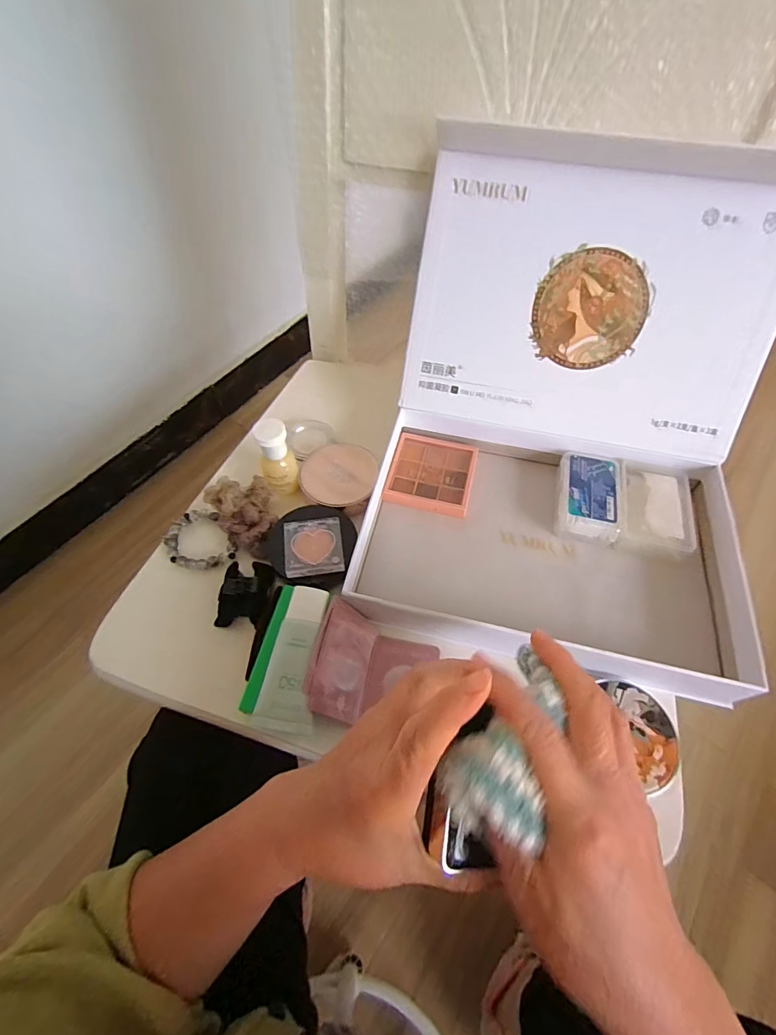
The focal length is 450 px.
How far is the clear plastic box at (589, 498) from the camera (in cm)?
39.9
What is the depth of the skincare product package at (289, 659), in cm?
30.8
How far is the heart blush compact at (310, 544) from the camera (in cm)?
35.9
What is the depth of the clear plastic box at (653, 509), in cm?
39.1
